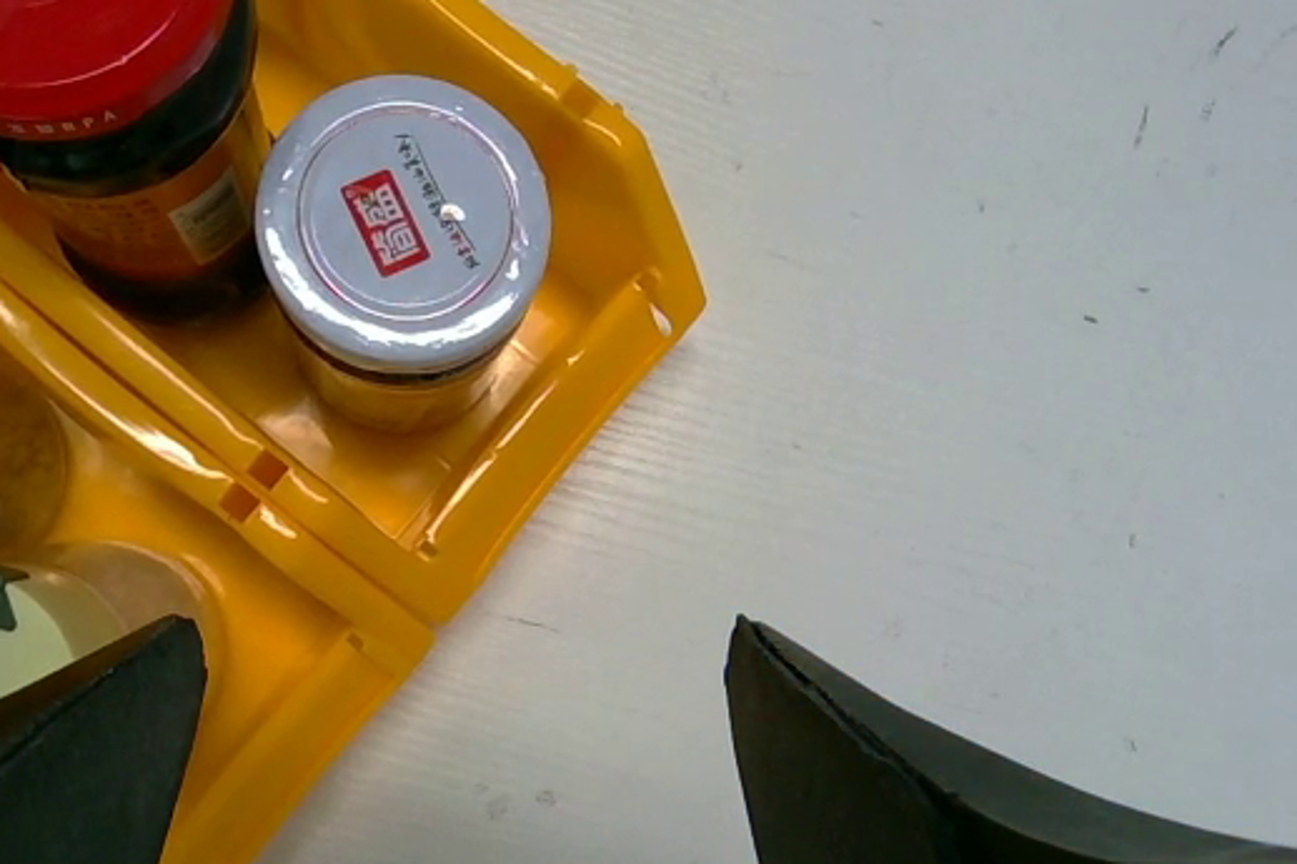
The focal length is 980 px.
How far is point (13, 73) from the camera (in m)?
0.15
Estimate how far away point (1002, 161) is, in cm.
31.9
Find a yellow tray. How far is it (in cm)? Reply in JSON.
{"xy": [339, 539], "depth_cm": 22.4}
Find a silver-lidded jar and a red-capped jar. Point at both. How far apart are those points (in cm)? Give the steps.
Silver-lidded jar: pixel (406, 219), depth ~ 20.1 cm
Red-capped jar: pixel (88, 43), depth ~ 15.7 cm
Difference across the image ~ 4.9 cm
Depth difference = 20.1 - 15.7 = 4.4 cm
Total distance = sqrt(difference across the image**2 + depth difference**2) = sqrt(4.9**2 + 4.4**2) = 6.6 cm
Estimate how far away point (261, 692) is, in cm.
28.6
